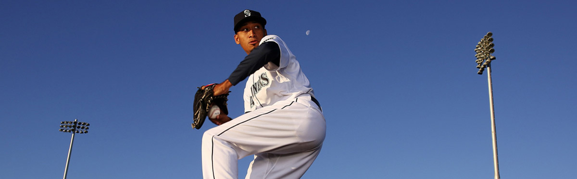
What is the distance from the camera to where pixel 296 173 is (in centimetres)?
382

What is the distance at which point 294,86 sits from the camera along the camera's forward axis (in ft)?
12.9

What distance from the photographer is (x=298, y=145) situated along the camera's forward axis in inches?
144

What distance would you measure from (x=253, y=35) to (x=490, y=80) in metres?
16.6

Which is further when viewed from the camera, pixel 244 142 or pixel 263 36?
pixel 263 36

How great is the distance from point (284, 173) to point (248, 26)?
1325 mm

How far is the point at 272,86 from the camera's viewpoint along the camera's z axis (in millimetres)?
3918

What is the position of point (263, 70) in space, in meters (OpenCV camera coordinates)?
(-0.20, -0.15, 4.03)

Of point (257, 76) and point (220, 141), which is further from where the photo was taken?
point (257, 76)

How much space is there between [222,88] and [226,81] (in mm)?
66

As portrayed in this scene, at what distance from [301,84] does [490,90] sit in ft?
53.4

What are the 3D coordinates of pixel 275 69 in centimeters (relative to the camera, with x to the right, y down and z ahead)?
(-10, -15, 376)

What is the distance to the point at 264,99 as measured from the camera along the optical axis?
401cm

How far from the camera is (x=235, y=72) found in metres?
3.45

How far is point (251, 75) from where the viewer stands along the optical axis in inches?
170

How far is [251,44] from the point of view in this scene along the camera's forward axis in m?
4.25

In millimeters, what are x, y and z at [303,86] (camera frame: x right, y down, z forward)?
(119, -21, 3939)

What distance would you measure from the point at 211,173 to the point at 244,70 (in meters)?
0.72

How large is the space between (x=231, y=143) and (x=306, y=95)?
724mm

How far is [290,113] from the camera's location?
11.7 feet
